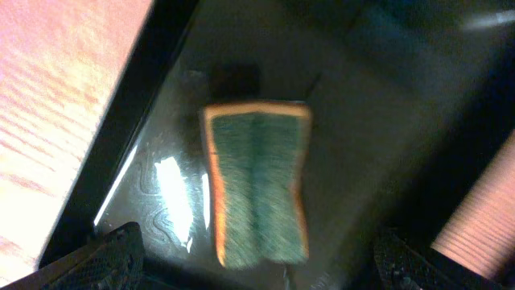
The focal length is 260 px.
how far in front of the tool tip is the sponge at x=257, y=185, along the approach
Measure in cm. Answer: 4.4 cm
